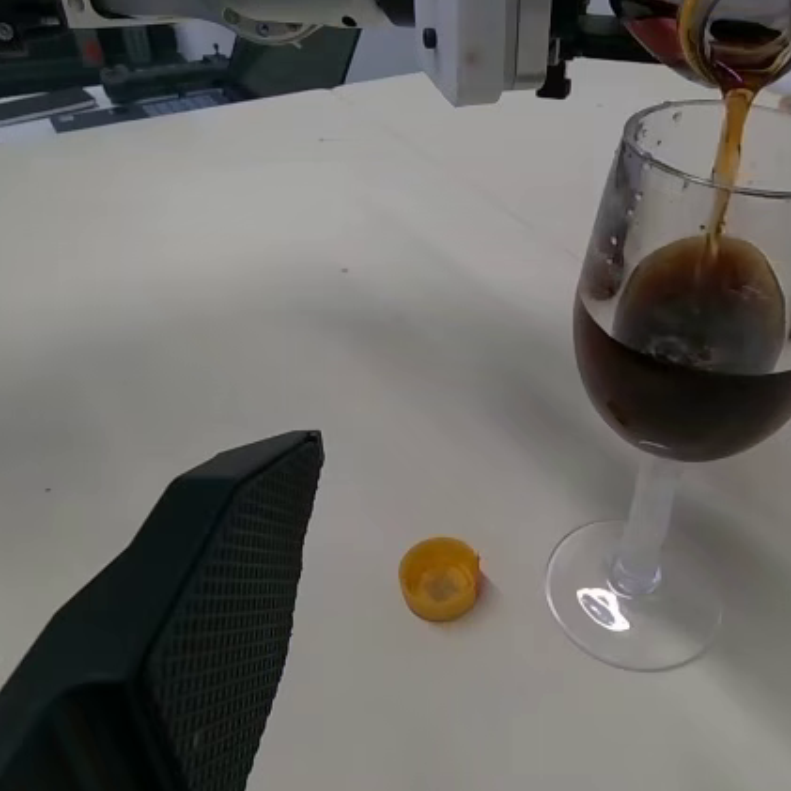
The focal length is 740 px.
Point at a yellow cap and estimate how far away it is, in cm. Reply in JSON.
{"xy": [438, 570], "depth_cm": 29.3}
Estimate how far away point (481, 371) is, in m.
0.41
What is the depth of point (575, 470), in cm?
35.4
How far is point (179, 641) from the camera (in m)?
0.06
